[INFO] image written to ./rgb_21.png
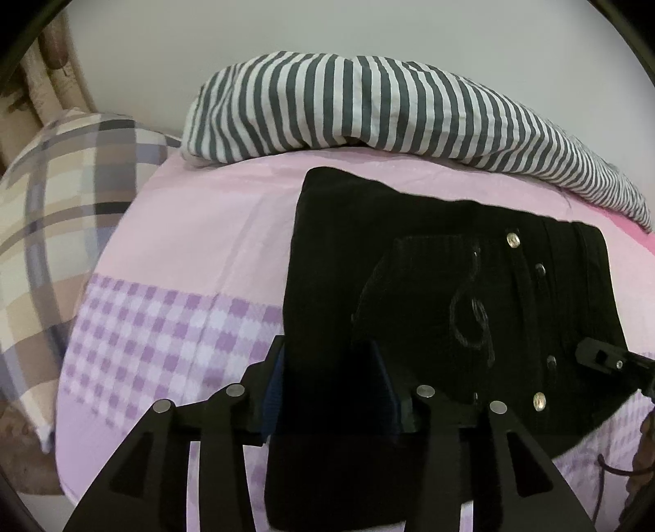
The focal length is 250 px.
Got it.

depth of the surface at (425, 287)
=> 0.139 metres
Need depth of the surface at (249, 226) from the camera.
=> 0.208 metres
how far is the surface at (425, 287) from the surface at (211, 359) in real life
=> 0.148 metres
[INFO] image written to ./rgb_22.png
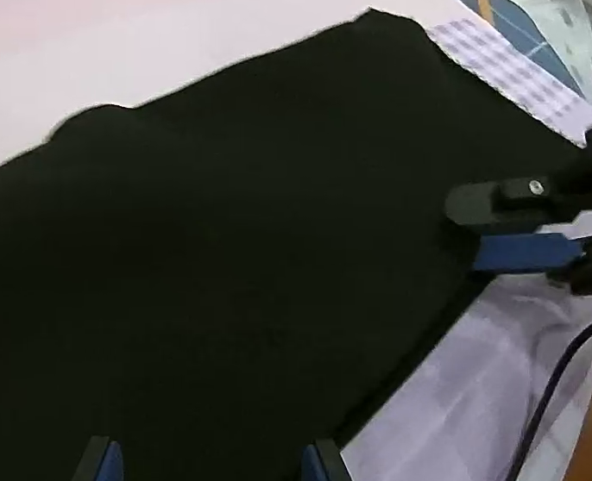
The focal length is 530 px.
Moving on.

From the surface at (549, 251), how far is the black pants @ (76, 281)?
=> 0.215 metres
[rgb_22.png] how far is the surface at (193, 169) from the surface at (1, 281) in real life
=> 0.108 metres
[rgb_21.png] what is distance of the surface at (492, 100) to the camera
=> 0.182 metres
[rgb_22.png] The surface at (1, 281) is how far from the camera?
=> 0.194 metres
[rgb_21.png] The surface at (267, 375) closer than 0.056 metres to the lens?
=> No
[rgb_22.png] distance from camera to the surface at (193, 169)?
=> 0.259 metres
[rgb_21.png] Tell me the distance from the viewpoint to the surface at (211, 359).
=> 0.155 metres
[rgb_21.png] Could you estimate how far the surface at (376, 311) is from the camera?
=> 0.134 metres
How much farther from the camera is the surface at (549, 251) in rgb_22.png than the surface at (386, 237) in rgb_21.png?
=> 0.085 metres
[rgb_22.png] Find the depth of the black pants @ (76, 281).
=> 0.203 metres
